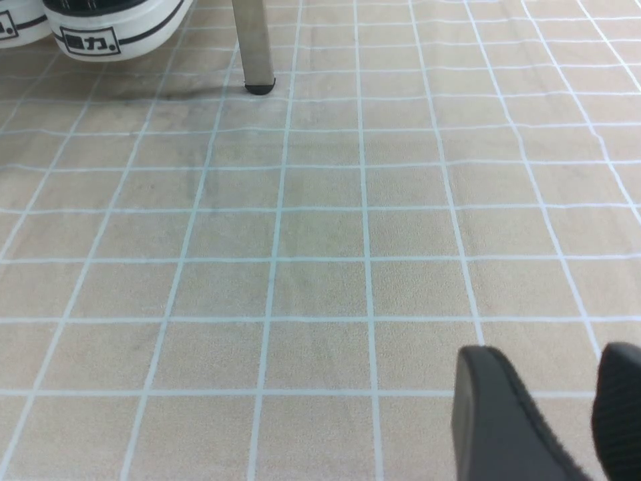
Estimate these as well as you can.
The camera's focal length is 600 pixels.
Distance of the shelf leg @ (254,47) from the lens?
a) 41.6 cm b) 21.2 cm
a
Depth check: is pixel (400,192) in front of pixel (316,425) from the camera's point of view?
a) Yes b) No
b
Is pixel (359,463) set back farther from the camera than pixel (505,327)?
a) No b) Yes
a
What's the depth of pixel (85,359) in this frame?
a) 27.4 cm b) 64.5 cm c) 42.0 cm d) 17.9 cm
a
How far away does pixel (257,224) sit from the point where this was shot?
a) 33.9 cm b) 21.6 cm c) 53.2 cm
a
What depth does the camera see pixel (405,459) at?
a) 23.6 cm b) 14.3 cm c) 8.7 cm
a
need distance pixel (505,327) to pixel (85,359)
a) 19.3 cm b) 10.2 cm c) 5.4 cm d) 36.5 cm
a
